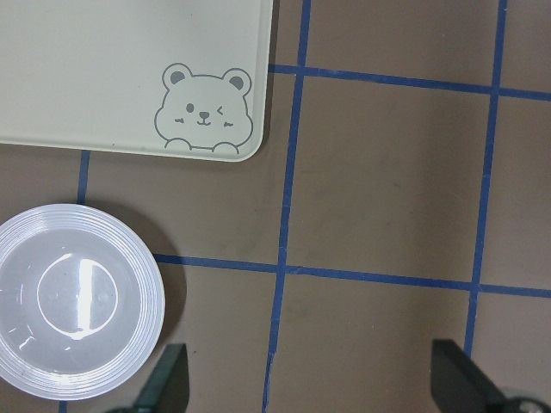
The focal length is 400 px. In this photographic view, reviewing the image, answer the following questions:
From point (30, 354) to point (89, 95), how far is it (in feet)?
1.021

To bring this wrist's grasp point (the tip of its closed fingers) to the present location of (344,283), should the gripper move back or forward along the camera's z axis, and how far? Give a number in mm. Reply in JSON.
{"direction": "forward", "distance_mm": 329}

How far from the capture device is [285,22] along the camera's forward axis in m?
0.476

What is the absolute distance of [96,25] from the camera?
1.544 feet

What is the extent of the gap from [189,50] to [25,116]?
0.689ft

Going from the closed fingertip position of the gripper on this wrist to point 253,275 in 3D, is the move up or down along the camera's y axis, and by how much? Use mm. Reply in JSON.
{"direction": "down", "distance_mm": 27}

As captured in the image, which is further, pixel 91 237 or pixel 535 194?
pixel 535 194

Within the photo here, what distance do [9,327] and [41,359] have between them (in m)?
0.053

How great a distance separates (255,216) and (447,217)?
23.4 centimetres

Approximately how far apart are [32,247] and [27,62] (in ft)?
0.716

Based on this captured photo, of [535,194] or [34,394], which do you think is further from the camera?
[535,194]

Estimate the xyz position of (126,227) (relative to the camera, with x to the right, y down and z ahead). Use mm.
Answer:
(-169, 24, 449)

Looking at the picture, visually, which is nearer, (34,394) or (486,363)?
(34,394)

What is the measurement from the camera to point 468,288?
49.2cm

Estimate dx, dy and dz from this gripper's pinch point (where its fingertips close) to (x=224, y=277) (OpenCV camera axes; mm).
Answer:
(-76, 29, 326)

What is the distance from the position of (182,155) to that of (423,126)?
0.954ft

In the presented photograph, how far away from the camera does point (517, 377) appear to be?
0.497 metres

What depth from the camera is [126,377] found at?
45.9cm

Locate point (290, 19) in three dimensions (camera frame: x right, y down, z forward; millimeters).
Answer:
(16, -223, 476)

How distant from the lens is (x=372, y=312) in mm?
491

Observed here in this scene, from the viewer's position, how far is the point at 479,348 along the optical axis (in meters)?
0.495

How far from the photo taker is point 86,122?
1.555ft

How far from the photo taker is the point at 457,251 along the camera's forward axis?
490 mm

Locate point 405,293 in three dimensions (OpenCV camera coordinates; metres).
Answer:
(0.157, 0.107, 0.491)

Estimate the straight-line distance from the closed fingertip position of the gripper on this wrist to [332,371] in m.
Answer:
0.367
